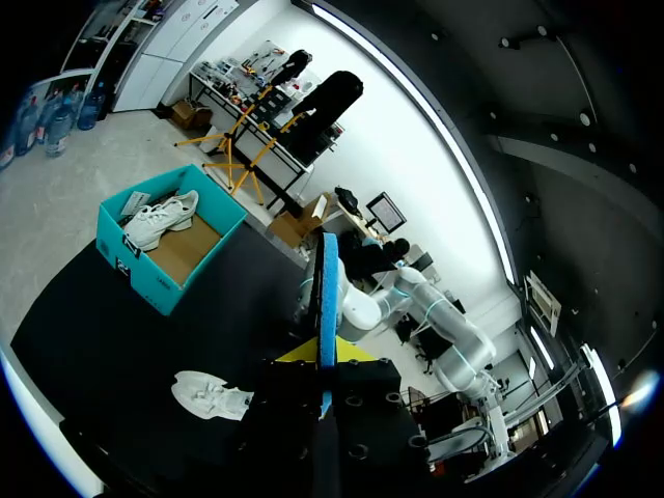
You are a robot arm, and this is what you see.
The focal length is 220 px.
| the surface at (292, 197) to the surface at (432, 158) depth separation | 0.53 m. |
